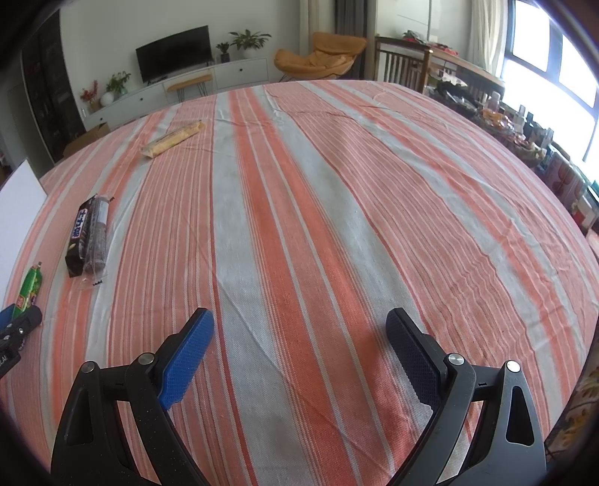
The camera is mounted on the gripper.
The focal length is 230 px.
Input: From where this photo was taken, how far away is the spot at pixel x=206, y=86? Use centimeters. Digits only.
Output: 196.2
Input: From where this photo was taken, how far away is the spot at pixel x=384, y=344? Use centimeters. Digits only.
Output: 10.6
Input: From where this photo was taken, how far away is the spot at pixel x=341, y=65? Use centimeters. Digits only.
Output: 138.4
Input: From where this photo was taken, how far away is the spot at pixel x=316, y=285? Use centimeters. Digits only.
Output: 13.0
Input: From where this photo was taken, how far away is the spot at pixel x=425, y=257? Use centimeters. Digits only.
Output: 13.8
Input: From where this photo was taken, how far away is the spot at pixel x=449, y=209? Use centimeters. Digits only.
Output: 16.7
